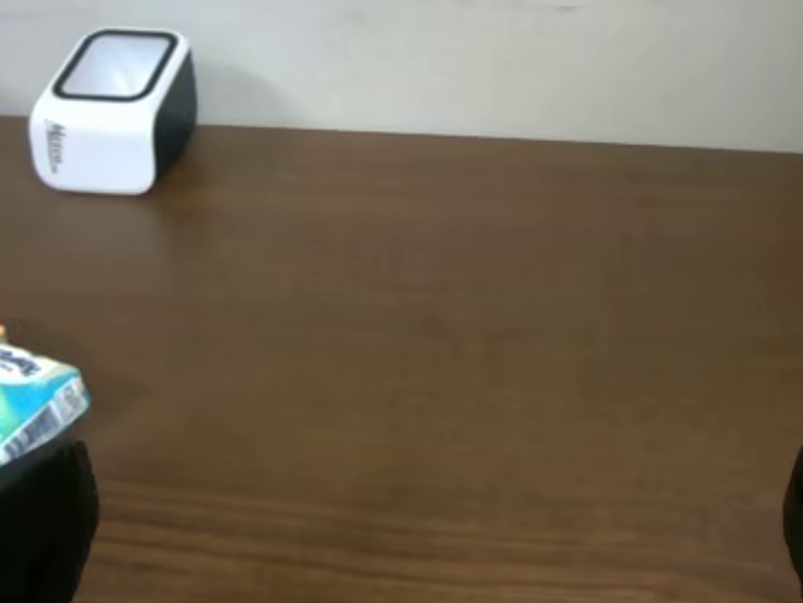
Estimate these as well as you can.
Input: What's the grasp width for the small white box-shaped scanner?
Options: 12 cm | 7 cm
Output: 12 cm
Input: How far away does the small white box-shaped scanner sit from the point where this was shot?
Options: 26 cm | 50 cm | 13 cm
Output: 50 cm
